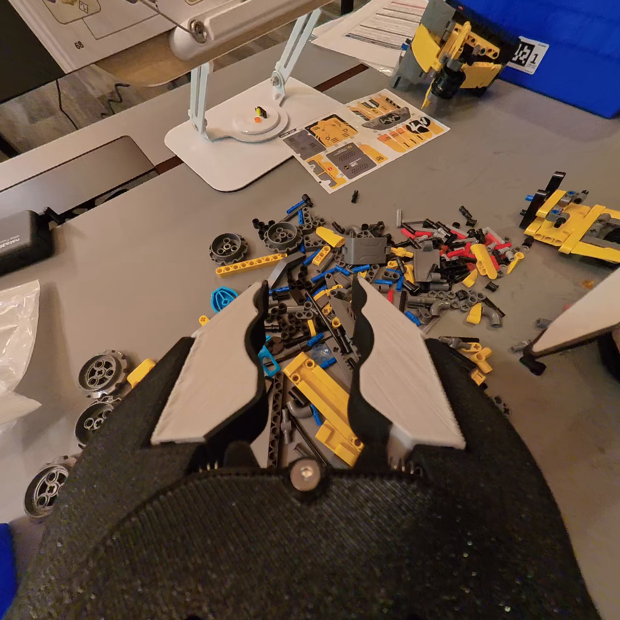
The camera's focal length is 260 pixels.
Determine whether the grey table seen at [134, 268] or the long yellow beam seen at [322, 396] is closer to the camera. The long yellow beam
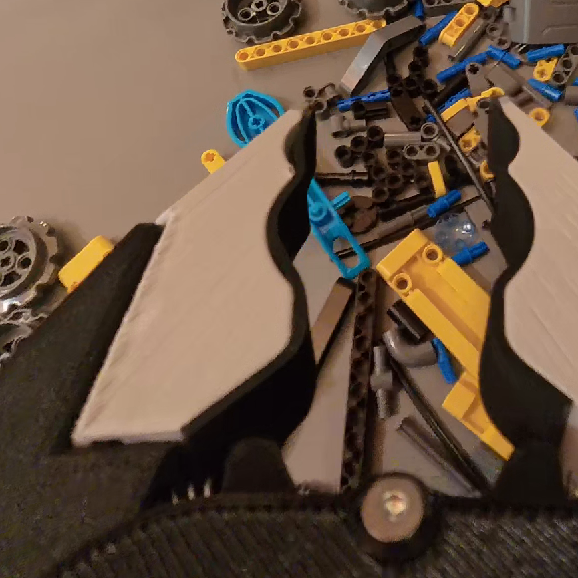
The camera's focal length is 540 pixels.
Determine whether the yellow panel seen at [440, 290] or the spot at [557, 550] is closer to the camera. The spot at [557, 550]
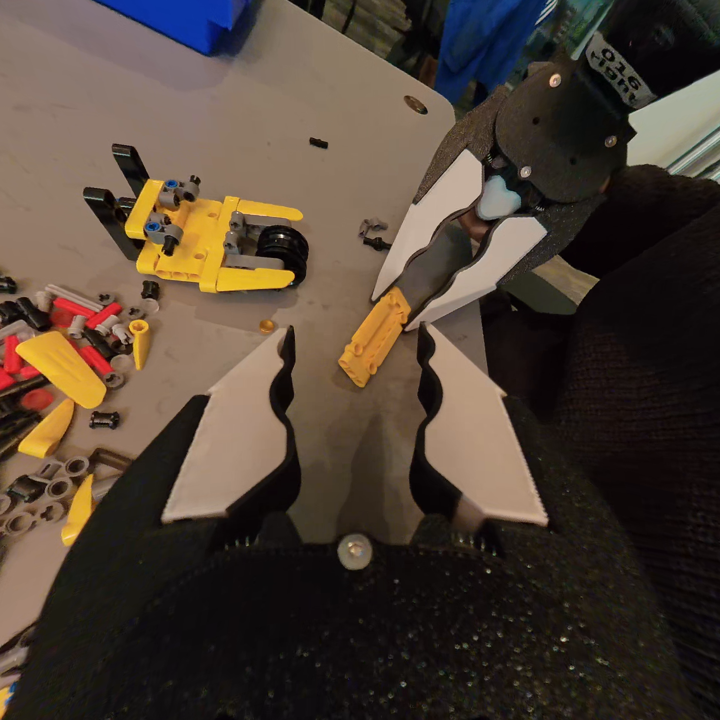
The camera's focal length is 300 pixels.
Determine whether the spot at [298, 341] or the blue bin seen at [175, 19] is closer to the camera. The spot at [298, 341]
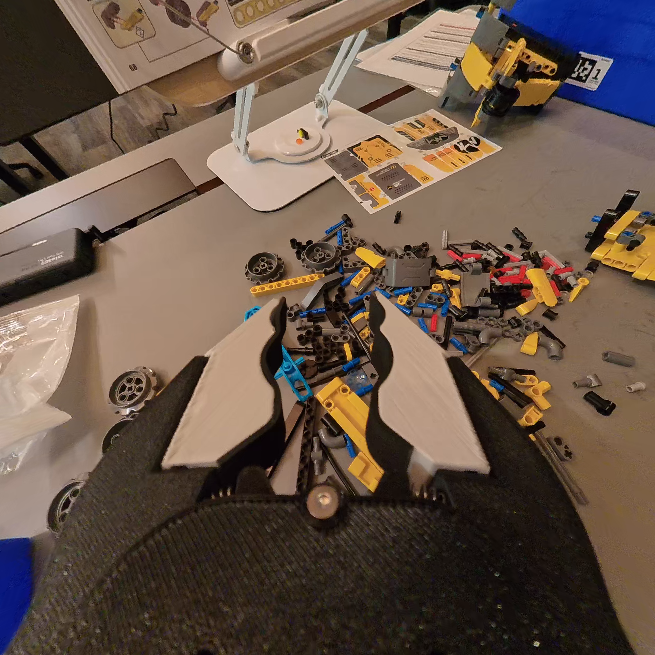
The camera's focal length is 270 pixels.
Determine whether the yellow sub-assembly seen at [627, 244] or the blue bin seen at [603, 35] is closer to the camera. The yellow sub-assembly
